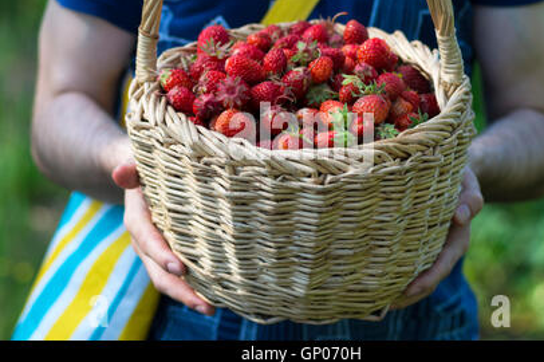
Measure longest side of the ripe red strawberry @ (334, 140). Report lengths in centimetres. 3.4 centimetres
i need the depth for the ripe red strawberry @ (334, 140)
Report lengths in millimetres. 799 millimetres
